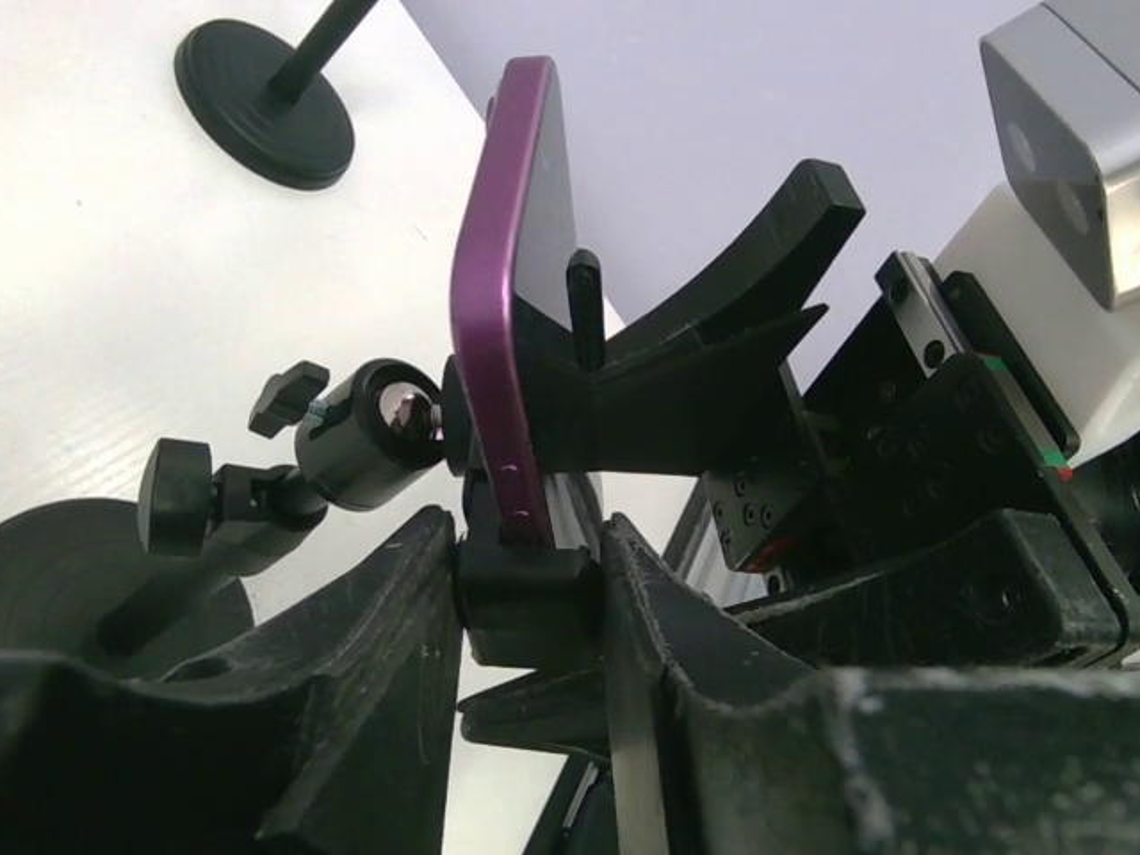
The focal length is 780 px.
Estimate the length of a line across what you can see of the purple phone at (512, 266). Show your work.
Physical size ≈ 7.9 cm
Endpoints: (500, 517), (523, 58)
Apparent size = √((523 - 500)² + (517 - 58)²) = 460 px
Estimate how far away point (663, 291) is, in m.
0.738
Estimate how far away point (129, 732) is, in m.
0.032
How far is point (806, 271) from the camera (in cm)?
19.7
